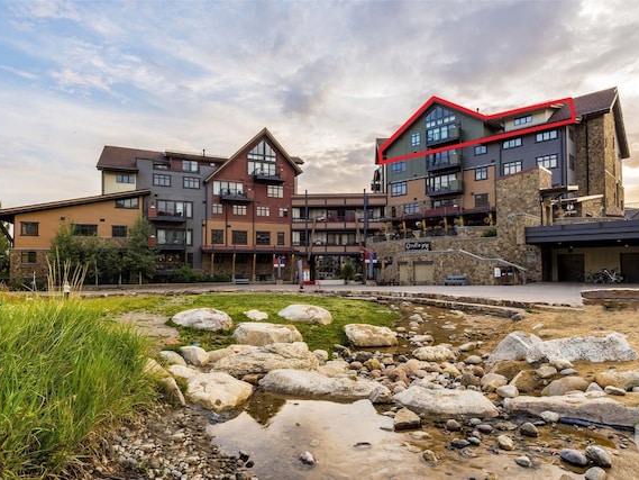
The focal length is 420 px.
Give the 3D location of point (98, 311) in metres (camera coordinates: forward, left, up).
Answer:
(6.21, 3.25, -1.06)

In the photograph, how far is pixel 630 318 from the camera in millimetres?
11665

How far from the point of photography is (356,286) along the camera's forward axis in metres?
35.8

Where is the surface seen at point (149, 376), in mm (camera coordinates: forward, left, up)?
(5996, 2411, -1935)

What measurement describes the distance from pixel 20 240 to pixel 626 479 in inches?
1676

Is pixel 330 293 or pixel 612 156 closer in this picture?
pixel 330 293

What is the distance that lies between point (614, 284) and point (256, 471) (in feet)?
95.1

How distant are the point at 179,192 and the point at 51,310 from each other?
130 ft

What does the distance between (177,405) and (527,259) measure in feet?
91.2

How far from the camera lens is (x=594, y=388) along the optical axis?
6710 millimetres

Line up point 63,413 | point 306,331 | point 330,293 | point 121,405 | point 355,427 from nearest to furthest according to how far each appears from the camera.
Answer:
point 63,413 → point 121,405 → point 355,427 → point 306,331 → point 330,293

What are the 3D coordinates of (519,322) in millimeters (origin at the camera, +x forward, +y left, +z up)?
(13316, -6439, -2640)

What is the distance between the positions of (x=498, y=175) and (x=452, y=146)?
639 centimetres

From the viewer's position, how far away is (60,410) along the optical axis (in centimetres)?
373

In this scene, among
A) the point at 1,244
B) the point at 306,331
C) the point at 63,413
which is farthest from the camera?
the point at 1,244

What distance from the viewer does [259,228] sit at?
4580 cm

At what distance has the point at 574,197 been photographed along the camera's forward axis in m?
38.9

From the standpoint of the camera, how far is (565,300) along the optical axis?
16057 millimetres

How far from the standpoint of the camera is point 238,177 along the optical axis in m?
45.4

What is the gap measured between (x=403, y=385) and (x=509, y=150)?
4137cm

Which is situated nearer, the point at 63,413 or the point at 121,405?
the point at 63,413

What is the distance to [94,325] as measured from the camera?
5.81 m

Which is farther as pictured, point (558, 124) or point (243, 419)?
point (558, 124)
